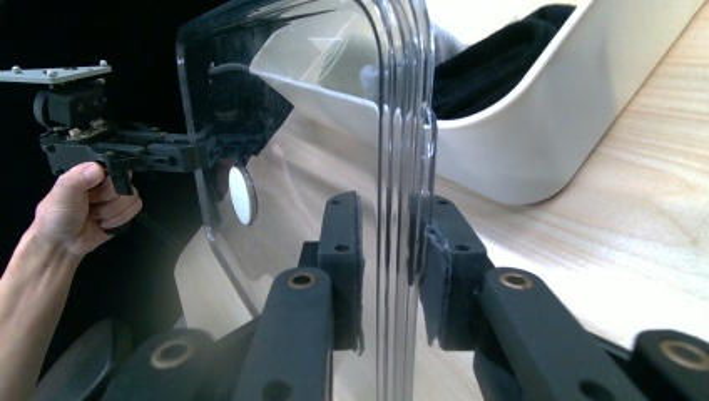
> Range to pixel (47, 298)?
37.3 cm
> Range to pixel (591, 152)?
17.4 cm
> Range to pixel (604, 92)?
15.4 cm
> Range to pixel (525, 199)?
17.3 cm
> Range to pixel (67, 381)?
28.7 cm
